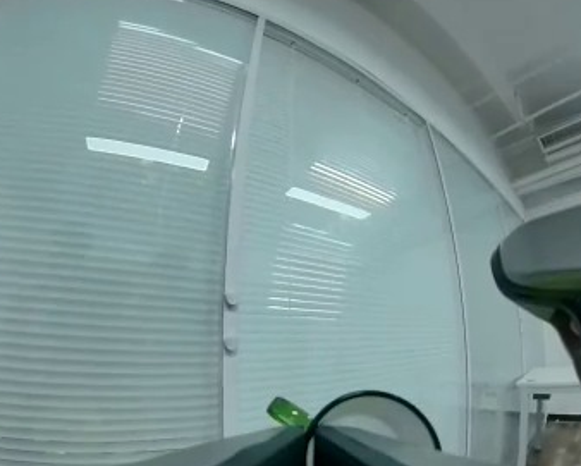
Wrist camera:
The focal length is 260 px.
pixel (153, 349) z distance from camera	0.42 m
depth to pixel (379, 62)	1.24 m
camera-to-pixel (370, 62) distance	1.18 m
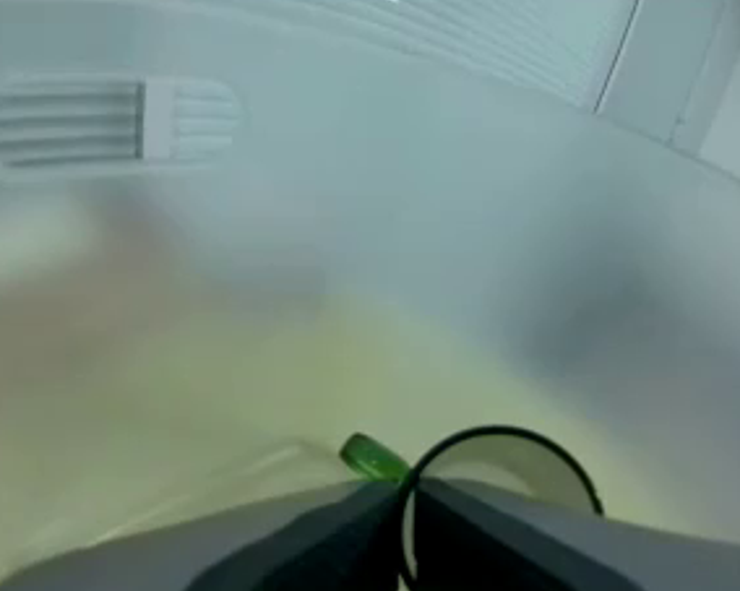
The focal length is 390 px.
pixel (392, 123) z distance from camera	0.56 m
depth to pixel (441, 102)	0.59 m
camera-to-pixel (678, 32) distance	0.91 m
